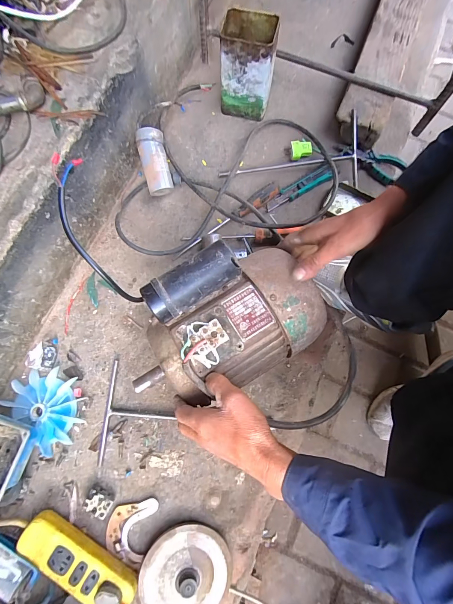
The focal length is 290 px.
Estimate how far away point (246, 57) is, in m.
0.543
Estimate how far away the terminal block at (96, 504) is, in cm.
47.8
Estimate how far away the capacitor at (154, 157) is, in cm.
57.4
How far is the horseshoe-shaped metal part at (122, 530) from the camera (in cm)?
48.3
